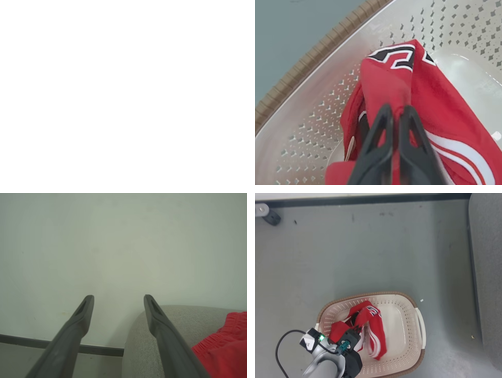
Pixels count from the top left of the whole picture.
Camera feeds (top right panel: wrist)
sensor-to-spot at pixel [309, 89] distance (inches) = 7.9
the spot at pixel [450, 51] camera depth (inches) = 12.9
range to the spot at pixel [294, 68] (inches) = 7.3
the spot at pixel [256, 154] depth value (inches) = 7.2
